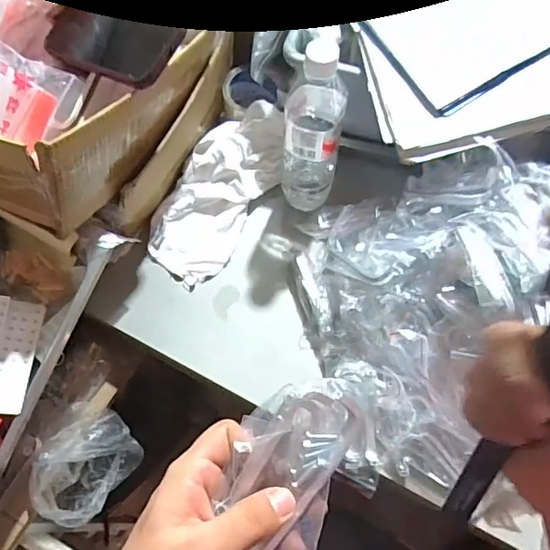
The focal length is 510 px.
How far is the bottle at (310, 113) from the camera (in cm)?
58.3
